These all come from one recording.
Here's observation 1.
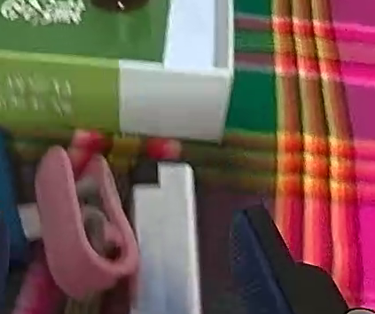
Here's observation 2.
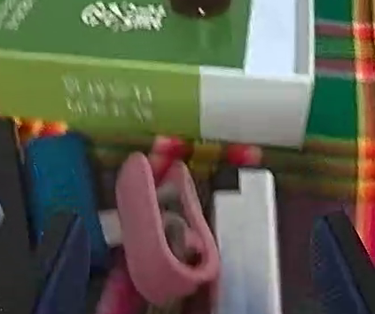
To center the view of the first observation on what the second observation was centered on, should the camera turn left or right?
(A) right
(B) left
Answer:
(B) left
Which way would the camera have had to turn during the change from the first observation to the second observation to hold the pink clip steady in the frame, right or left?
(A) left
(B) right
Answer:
(B) right
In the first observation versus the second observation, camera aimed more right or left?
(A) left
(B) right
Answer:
(B) right
